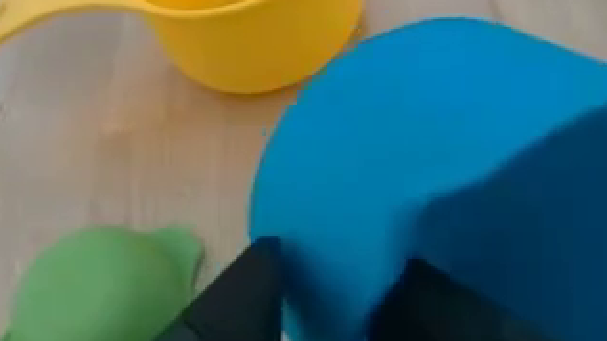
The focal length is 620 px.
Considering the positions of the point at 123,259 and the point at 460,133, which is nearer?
the point at 460,133

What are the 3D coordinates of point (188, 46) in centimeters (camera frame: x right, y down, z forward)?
(-3.7, -3.9, 19.7)

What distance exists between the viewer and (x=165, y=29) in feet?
0.636

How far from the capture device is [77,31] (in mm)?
255

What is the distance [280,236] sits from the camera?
109 mm

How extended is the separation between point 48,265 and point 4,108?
3.95 inches

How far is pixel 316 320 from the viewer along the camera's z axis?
9.7 centimetres

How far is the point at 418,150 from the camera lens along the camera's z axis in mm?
97

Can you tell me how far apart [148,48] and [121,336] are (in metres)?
0.123

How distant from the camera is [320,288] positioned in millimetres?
97

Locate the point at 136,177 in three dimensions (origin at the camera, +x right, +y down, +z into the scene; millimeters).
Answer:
(-56, 2, 207)

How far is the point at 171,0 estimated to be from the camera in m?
0.215

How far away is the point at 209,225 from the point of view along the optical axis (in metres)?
0.190

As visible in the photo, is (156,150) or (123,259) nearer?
(123,259)

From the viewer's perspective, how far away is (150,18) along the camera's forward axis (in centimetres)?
19.2

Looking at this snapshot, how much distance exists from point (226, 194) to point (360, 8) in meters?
0.079

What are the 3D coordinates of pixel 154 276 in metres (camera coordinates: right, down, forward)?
(-0.040, 0.029, 0.165)

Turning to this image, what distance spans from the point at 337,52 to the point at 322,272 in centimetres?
12.5

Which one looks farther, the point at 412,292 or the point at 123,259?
the point at 123,259

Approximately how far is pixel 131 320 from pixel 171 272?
18 millimetres

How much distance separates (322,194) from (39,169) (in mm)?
151

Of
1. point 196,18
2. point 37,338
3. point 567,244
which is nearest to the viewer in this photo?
point 567,244

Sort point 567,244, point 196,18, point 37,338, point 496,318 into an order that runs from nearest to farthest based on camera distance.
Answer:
1. point 496,318
2. point 567,244
3. point 37,338
4. point 196,18
